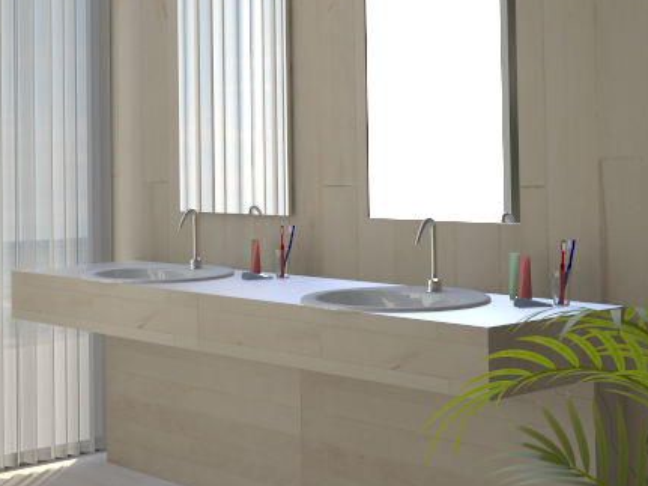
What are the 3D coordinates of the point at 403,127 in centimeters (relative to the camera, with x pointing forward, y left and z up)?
(416, -25, 36)

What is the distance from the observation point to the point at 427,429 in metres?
3.96

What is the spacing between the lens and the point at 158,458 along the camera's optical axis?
5.08 metres

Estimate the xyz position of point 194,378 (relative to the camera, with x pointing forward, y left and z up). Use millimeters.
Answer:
(4869, 459, -477)

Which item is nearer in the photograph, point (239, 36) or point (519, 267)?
point (519, 267)

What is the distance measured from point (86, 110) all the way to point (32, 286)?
78cm

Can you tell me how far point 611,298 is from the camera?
3.58 m

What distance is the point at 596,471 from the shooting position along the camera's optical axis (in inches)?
137

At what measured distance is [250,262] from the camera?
14.9ft

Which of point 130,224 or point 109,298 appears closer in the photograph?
point 109,298

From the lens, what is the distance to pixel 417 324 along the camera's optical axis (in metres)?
3.39

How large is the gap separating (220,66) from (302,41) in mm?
456

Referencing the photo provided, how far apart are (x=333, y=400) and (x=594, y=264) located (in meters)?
1.07

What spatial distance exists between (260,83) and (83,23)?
101 centimetres

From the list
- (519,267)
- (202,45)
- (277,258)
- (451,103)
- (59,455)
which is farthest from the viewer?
(59,455)

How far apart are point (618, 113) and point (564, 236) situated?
39cm

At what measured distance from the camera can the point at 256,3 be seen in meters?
4.66

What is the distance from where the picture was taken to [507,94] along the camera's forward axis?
3818 mm

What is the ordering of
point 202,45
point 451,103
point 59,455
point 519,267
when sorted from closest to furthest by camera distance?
1. point 519,267
2. point 451,103
3. point 202,45
4. point 59,455

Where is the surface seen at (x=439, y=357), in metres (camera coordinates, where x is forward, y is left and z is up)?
(3.34, -0.29, -0.28)

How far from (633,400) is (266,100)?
175 centimetres

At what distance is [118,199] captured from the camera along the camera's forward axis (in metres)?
5.46

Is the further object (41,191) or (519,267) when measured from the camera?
(41,191)
